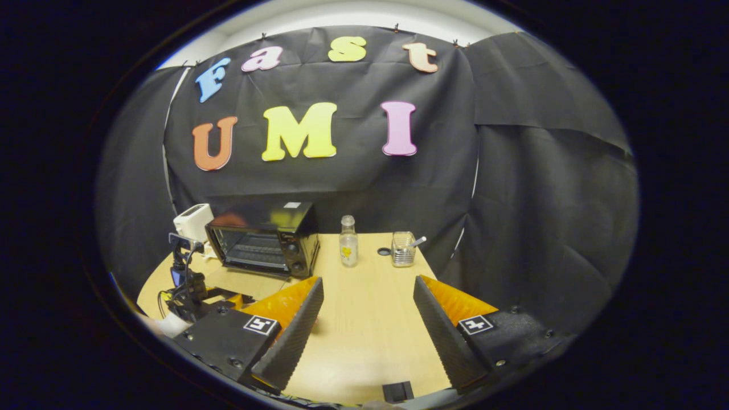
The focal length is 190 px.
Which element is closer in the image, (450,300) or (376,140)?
(450,300)

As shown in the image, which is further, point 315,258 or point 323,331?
point 315,258

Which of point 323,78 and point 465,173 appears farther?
point 465,173

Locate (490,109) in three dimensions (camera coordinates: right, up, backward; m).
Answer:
(0.600, 0.548, -0.582)

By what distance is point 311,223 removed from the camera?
0.610 meters

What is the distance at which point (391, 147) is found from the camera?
30.55 inches

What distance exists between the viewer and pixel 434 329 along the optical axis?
0.276ft

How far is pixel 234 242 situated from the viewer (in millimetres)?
552

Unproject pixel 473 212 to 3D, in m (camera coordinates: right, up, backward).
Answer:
(0.592, -0.015, -0.870)

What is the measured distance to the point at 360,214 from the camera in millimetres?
890

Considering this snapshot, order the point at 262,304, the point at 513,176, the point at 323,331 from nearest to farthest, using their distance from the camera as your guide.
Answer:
the point at 262,304
the point at 323,331
the point at 513,176

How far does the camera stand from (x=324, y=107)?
2.319 ft

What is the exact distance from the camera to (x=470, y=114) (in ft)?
2.329

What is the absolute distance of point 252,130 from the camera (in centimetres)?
68.4

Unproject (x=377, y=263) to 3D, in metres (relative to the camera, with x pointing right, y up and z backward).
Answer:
(0.043, -0.201, -0.583)

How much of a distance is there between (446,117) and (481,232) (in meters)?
0.684

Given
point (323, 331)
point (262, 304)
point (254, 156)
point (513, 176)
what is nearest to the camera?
point (262, 304)

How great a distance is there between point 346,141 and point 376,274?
633 mm

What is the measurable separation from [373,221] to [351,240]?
0.386 m

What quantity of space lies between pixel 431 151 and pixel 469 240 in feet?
1.940

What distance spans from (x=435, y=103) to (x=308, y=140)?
64.7 cm

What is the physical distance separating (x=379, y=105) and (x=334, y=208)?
60.2 cm

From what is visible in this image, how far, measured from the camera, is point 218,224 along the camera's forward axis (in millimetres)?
447
